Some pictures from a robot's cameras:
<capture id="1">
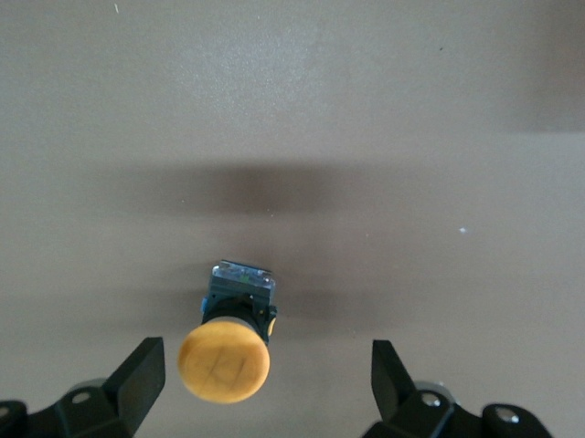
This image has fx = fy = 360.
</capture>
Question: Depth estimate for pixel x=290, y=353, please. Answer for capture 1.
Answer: 235 millimetres

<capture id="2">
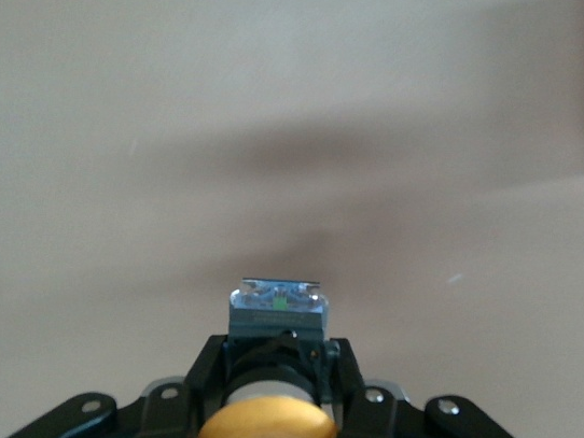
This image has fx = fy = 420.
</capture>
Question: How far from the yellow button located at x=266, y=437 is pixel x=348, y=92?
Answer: 206 millimetres

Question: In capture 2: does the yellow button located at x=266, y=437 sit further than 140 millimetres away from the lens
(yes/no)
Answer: no

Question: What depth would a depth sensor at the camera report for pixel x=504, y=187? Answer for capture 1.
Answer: 214 millimetres

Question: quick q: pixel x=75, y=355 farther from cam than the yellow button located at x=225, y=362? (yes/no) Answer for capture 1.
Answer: yes

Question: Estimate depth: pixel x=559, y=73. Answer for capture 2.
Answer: 245 millimetres

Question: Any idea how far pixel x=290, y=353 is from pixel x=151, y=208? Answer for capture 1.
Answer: 129 millimetres

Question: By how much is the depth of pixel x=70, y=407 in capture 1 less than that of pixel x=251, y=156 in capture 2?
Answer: 169 millimetres

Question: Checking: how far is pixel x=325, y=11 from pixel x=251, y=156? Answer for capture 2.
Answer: 98 millimetres

